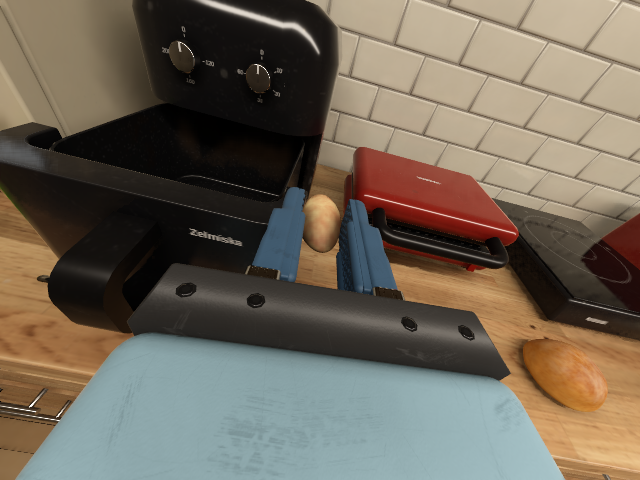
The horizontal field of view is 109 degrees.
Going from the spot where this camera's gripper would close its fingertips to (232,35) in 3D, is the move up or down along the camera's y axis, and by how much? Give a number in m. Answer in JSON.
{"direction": "up", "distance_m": 0.214}

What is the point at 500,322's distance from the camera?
15.37 inches

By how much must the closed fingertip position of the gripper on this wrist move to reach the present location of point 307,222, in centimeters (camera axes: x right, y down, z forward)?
(-1.0, 0.7, -0.6)

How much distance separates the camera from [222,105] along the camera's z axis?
0.309m

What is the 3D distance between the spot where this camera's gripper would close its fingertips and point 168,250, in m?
0.164

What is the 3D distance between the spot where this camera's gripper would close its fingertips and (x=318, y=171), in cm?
52.3

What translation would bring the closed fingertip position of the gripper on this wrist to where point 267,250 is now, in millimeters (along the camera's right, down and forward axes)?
(-23, 23, -62)

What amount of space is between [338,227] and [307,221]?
0.81 inches

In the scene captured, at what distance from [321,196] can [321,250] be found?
48 mm

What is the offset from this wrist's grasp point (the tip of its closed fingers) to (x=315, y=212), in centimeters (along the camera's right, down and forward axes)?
(-0.5, 0.0, -0.2)

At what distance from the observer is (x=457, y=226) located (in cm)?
38.8

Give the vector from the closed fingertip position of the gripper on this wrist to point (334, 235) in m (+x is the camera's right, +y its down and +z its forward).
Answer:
(0.007, 0.016, -0.008)

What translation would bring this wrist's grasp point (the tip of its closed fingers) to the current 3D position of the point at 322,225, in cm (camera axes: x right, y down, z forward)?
(0.0, 0.9, -1.0)

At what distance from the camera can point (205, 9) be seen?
9.92 inches

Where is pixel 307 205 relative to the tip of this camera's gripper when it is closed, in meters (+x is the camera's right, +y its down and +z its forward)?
(-0.011, -0.006, 0.008)

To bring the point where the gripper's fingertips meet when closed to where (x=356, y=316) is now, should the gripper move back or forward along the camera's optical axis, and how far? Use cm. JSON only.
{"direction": "back", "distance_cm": 8.9}

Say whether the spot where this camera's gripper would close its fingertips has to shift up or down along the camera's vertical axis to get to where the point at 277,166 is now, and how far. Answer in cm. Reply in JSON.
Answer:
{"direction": "up", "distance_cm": 11.5}

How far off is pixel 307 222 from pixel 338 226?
2.1 centimetres

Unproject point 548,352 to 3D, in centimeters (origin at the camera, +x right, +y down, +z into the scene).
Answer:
(31.6, 15.6, 31.6)

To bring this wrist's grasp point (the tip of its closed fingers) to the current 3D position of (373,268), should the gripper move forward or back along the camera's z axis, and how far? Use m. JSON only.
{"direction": "back", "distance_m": 0.057}
